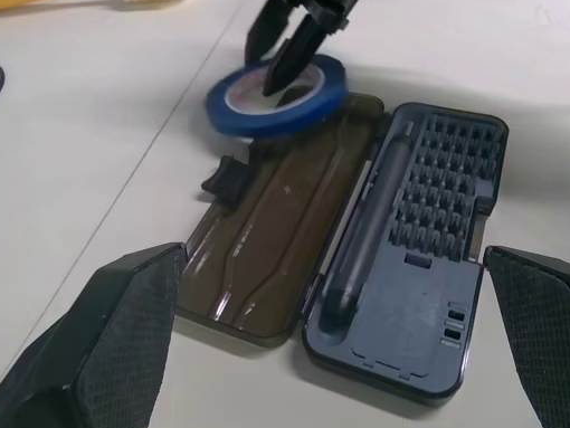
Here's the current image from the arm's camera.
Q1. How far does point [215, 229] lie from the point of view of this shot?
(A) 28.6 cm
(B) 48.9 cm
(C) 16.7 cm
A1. A

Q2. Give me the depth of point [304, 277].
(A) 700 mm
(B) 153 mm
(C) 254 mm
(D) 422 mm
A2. C

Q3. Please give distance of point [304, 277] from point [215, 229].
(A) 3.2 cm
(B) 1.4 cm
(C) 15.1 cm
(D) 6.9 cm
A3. D

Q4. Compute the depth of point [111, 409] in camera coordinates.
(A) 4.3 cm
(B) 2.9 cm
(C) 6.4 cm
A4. C

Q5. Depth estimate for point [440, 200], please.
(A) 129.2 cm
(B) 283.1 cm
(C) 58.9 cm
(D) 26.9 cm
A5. D

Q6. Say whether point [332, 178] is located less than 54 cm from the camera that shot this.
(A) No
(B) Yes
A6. B

